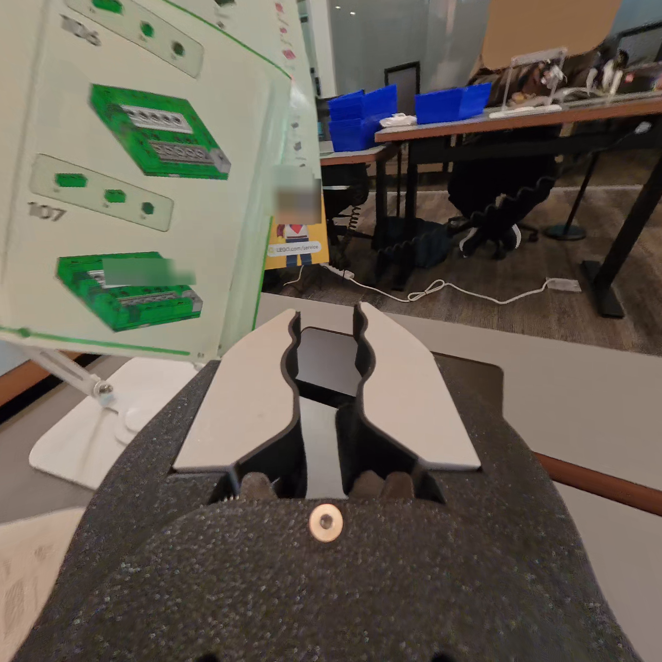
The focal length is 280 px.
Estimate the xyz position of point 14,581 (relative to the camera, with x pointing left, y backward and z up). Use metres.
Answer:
(0.210, -0.185, -0.167)

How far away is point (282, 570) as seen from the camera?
44 mm

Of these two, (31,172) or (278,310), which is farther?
(278,310)

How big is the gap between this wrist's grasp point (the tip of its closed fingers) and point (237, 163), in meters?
0.106

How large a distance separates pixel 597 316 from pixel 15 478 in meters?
1.959

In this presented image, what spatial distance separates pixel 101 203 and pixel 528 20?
1.377 m

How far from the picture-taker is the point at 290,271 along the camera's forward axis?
212.9 centimetres

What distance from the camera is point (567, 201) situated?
8.286 feet

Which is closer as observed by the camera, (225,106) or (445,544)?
(445,544)

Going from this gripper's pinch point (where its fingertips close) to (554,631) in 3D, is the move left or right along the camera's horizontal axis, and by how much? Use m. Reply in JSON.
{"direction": "right", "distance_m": 0.032}

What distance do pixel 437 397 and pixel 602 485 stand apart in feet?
0.795

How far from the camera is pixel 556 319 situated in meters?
1.387

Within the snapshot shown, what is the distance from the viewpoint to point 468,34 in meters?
2.415

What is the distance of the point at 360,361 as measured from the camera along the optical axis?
111 millimetres

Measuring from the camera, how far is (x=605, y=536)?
0.189 meters

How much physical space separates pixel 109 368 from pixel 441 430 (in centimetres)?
47.2

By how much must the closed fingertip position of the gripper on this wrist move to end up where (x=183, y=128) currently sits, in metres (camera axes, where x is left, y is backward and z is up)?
(0.078, -0.006, 0.100)

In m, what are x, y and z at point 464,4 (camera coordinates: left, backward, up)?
(-1.114, -2.316, 2.721)

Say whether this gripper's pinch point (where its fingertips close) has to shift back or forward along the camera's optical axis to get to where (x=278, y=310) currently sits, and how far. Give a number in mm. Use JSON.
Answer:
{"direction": "forward", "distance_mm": 310}

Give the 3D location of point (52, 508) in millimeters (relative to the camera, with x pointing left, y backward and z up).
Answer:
(250, -250, -160)

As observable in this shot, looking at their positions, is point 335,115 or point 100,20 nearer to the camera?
point 100,20

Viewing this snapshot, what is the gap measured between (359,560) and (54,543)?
282 mm

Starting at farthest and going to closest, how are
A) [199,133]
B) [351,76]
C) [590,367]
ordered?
[351,76]
[590,367]
[199,133]

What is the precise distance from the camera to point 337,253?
7.043ft

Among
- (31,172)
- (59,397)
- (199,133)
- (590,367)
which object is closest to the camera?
(31,172)

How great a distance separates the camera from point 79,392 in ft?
1.184

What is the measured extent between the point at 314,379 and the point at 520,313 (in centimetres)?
151.4
